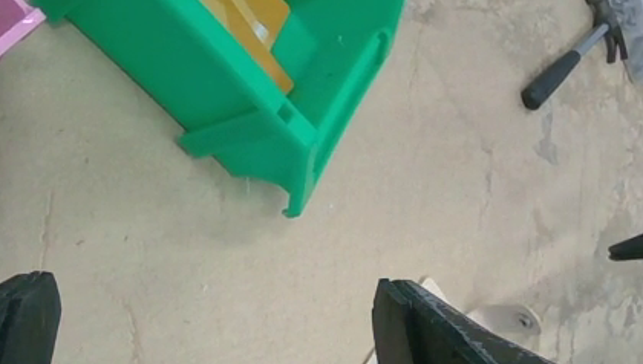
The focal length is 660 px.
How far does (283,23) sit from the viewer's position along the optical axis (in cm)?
35.9

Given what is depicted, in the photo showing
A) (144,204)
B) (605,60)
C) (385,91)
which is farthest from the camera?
(605,60)

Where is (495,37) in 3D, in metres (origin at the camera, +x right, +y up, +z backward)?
(0.126, 0.107, -0.505)

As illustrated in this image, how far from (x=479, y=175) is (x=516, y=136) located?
0.189 feet

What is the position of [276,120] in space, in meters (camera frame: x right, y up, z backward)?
(-0.018, 0.024, -0.256)

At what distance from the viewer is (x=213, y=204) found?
0.32m

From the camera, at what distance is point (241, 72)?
9.68 inches

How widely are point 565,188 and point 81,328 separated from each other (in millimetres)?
402

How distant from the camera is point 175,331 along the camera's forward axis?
30.1 cm

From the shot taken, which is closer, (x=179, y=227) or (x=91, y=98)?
(x=91, y=98)

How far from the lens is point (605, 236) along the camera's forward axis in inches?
22.59

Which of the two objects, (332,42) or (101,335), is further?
(332,42)

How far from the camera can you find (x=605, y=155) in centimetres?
59.1

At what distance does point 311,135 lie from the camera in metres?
0.27

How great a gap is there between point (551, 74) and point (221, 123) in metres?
0.34

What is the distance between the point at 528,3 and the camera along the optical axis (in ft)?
1.77

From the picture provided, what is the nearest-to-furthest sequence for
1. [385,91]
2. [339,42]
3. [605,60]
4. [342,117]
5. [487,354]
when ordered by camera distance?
[487,354]
[342,117]
[339,42]
[385,91]
[605,60]

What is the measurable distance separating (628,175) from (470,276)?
0.25 metres

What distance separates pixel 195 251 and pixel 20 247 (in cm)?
8.3

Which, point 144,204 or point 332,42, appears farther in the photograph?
point 332,42

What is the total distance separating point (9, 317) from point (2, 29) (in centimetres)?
13.9

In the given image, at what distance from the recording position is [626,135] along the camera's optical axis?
0.62 m

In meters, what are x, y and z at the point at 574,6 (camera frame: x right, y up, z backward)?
(0.214, 0.150, -0.590)
